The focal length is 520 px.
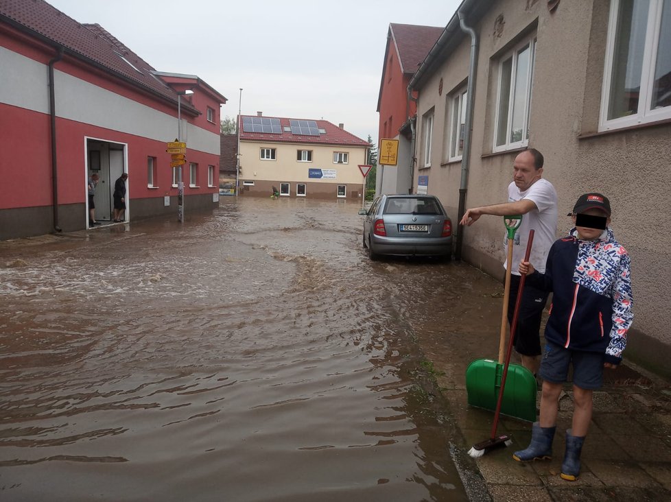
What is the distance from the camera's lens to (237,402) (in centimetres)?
369

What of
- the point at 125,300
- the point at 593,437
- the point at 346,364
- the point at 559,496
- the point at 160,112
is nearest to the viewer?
the point at 559,496

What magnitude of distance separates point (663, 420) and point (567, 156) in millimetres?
3481

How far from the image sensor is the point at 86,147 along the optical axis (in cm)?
1510

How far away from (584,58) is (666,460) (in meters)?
4.41

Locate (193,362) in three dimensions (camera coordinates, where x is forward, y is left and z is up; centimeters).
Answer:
(448, 122, -96)

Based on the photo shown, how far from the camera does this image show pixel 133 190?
19078 millimetres

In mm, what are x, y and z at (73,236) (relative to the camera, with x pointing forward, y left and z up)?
(13430, 6755, 362)

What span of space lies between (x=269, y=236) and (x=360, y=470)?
12.7m

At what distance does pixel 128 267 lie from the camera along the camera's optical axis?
30.2 ft

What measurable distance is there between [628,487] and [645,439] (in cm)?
63

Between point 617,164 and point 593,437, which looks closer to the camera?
point 593,437

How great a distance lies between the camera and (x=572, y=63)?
19.7ft

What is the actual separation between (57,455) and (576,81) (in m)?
6.02

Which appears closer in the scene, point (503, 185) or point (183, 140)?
point (503, 185)

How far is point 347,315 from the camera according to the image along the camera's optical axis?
20.8 ft

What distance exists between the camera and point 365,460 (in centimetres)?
295

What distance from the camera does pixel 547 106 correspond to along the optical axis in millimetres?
6660

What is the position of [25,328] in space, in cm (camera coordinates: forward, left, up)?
(528, 314, -79)

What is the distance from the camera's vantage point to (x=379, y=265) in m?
10.2

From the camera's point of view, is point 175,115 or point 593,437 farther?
point 175,115

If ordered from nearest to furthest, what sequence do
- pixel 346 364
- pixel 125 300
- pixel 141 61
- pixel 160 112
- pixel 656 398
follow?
pixel 656 398 → pixel 346 364 → pixel 125 300 → pixel 160 112 → pixel 141 61

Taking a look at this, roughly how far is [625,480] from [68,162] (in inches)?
590
